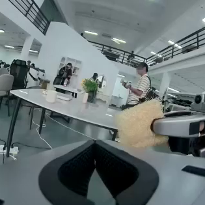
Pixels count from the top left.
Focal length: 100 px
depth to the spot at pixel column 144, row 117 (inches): 6.2
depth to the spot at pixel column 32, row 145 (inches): 42.1
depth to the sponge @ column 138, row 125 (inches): 6.2
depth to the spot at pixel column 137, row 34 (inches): 194.3
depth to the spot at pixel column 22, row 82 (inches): 83.4
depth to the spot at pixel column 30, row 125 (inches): 54.4
